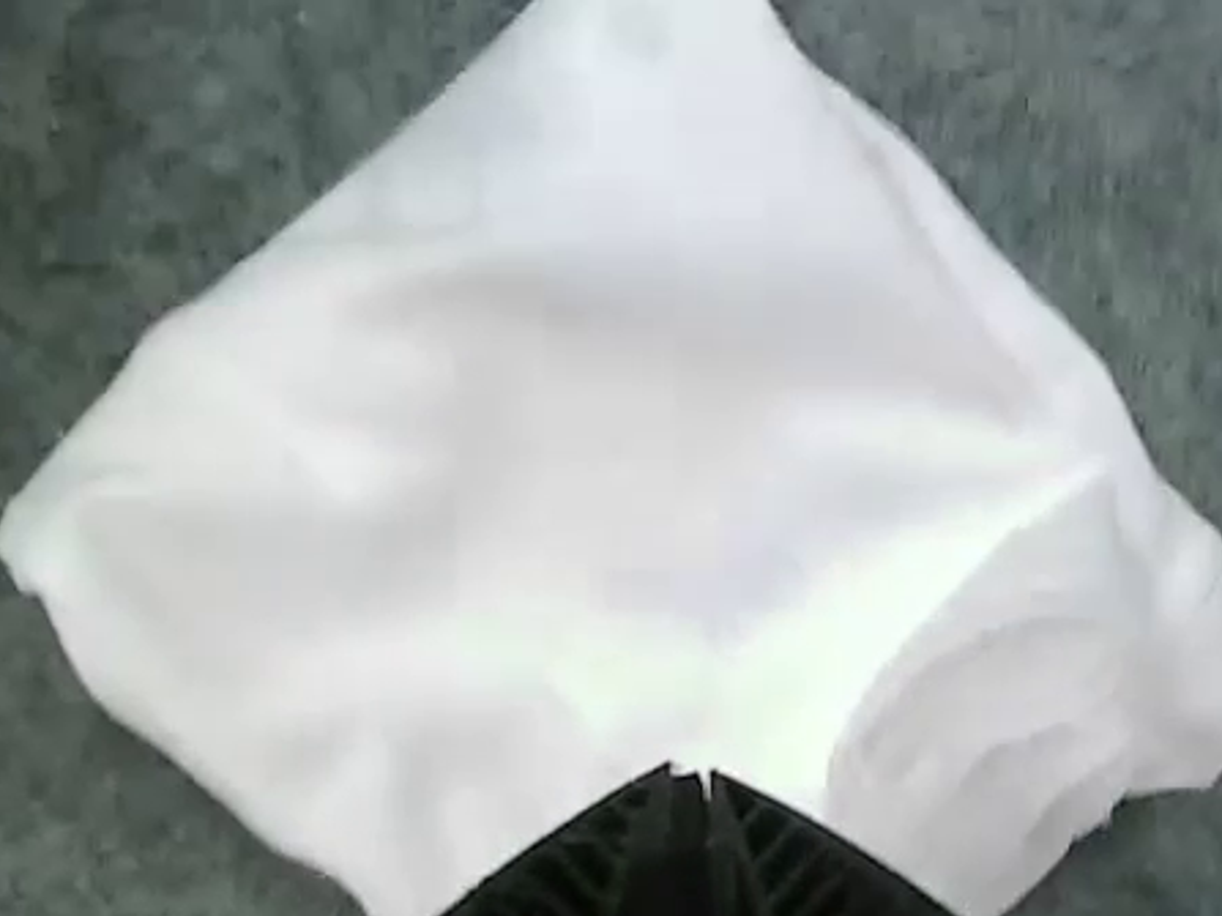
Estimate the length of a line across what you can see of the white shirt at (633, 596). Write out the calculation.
Actual size ≈ 15.7 cm
Endpoints: (318, 867), (1013, 272)
Size in pixels = sqrt((1013 - 318)^2 + (867 - 272)^2) = 915 px
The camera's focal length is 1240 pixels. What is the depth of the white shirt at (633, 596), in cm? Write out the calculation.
Depth = focal length * actual size / size in pixels = 1240 * 15.7 / 915 = 21.3 cm
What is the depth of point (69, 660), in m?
0.19
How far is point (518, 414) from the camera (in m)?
0.20
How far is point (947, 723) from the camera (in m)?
0.22
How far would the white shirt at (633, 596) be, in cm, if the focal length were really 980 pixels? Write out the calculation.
Depth = focal length * actual size / size in pixels = 980 * 15.7 / 915 = 16.8 cm
